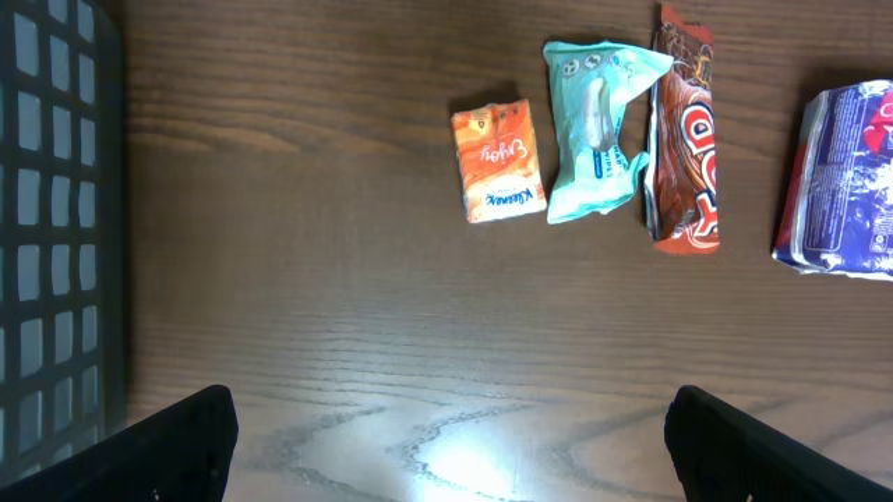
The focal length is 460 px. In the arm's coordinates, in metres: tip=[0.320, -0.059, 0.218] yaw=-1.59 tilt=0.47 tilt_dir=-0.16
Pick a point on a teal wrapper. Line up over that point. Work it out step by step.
Teal wrapper: pixel (603, 71)
Going straight down, the gripper lands at: (426, 301)
Gap right in the image ≈ 0.109 m
Gap up in the image ≈ 0.149 m
Image right, in the arm's axes = (cos(yaw), sin(yaw)) = (cos(-1.59), sin(-1.59)) = (-0.019, -1.000)
Image up, in the arm's axes = (-sin(yaw), cos(yaw)) = (1.000, -0.019)
Move = gap right · image right + gap up · image up = 0.109 · (-0.019, -1.000) + 0.149 · (1.000, -0.019) = (0.147, -0.112) m
New position = tip + move = (0.320, -0.059) + (0.147, -0.112) = (0.467, -0.171) m
Distance to move = √(0.147² + (-0.112)²) = 0.185 m
Lined up already (within 0.02 m)? 0.185 ≥ 0.02, so no
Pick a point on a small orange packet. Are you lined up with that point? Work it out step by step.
Small orange packet: pixel (491, 127)
Going straight down, the gripper lands at: (426, 301)
Gap right in the image ≈ 0.041 m
Gap up in the image ≈ 0.117 m
Image right, in the arm's axes = (cos(yaw), sin(yaw)) = (cos(-1.59), sin(-1.59)) = (-0.019, -1.000)
Image up, in the arm's axes = (-sin(yaw), cos(yaw)) = (1.000, -0.019)
Move = gap right · image right + gap up · image up = 0.041 · (-0.019, -1.000) + 0.117 · (1.000, -0.019) = (0.116, -0.043) m
New position = tip + move = (0.320, -0.059) + (0.116, -0.043) = (0.436, -0.102) m
Distance to move = √(0.116² + (-0.043)²) = 0.124 m
Lined up (within 0.02 m)? 0.124 ≥ 0.02, so no
